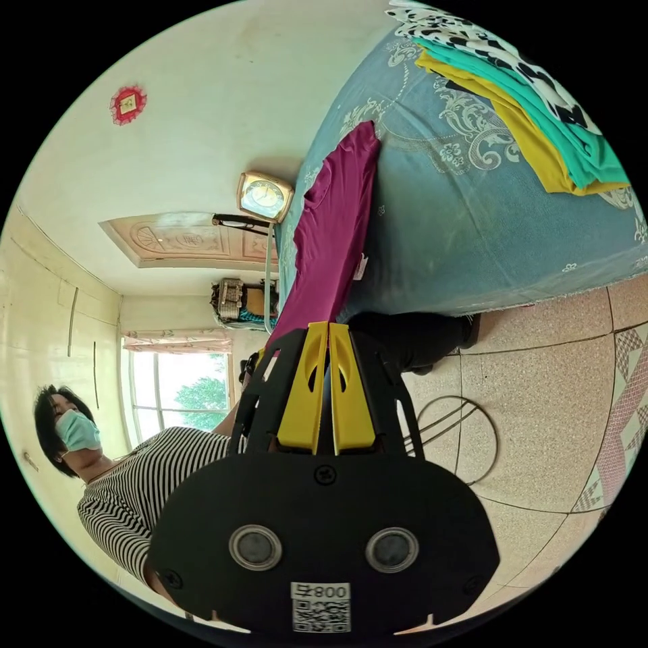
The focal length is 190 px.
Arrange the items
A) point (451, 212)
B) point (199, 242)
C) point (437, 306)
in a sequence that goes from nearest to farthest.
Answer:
point (451, 212) < point (437, 306) < point (199, 242)

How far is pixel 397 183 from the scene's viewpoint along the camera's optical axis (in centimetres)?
28.2

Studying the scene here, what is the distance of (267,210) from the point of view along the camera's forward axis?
1.236m

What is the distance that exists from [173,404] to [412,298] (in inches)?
168.41

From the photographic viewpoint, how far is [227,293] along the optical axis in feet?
8.035

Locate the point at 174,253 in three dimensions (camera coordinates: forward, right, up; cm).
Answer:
(181.3, -190.4, 94.8)

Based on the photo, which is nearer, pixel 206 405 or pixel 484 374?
pixel 484 374

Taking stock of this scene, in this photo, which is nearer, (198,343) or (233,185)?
(233,185)

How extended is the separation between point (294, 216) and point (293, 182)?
12.18 inches

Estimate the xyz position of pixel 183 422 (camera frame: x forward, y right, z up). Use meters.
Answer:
(2.834, -2.804, -1.828)

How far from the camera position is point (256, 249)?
2.068m

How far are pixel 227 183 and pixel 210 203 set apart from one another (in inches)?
10.39

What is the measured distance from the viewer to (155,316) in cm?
262.3

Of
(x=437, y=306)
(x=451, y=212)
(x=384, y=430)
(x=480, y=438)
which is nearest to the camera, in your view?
(x=384, y=430)

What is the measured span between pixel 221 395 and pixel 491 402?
152.36 inches

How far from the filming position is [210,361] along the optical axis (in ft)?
10.259

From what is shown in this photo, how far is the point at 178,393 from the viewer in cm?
286.9

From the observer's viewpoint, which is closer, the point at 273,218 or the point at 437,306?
the point at 437,306

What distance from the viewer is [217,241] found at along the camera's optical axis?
1771 millimetres

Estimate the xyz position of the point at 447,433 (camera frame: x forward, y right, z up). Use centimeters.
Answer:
(72.8, 58.3, -50.3)

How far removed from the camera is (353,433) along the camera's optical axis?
6.2cm

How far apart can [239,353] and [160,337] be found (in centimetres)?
152.1

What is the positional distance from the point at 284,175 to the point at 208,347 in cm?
293.9
